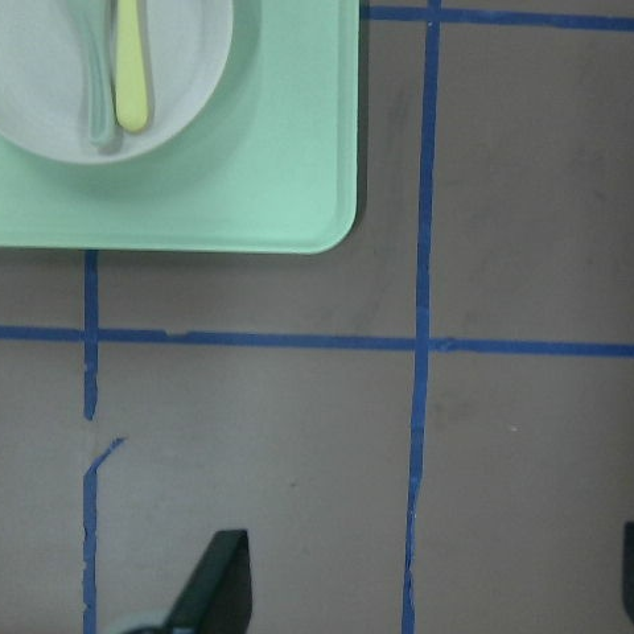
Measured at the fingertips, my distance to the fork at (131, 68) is 15.9 inches.
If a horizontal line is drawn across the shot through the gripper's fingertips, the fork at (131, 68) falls above it.
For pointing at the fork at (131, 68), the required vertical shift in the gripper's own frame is up.
